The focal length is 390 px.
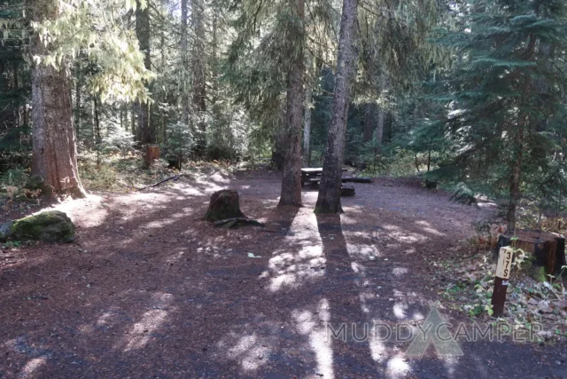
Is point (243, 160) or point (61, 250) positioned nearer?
point (61, 250)

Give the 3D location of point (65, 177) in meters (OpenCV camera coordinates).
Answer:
(-5.14, -0.27, 9.22)

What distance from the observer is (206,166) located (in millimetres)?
20547

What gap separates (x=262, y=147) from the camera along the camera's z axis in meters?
21.9

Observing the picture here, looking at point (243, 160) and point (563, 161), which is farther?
point (243, 160)

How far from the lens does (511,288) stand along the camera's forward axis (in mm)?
5121

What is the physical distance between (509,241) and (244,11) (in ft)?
27.5

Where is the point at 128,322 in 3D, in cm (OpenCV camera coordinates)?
(-169, 145, 427)

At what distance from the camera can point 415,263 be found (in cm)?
664

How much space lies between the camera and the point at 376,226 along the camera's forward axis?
366 inches

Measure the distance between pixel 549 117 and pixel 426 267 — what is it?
326cm

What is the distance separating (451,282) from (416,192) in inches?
464

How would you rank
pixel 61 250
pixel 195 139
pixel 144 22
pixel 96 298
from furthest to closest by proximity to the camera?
pixel 195 139, pixel 144 22, pixel 61 250, pixel 96 298

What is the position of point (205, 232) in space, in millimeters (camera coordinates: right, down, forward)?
(-1649, 923, 8328)

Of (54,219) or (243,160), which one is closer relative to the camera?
(54,219)

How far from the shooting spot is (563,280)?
571cm

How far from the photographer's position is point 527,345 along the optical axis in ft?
13.1

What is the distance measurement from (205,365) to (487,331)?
3012 mm

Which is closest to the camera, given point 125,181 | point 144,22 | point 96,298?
point 96,298

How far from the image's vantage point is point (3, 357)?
135 inches

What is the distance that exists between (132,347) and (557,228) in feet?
27.2

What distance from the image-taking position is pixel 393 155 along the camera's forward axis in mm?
24984

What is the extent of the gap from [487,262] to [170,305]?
4739 millimetres
